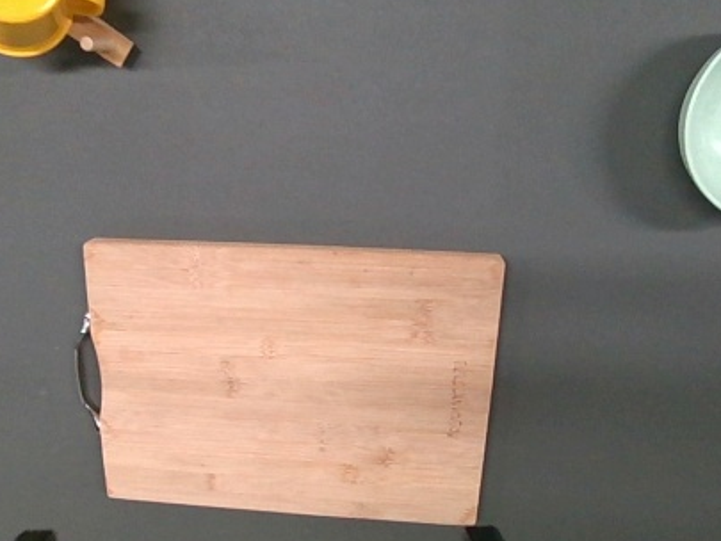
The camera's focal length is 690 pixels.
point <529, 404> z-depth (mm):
573
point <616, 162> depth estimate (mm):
523
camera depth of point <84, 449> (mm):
599
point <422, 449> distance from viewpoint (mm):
576
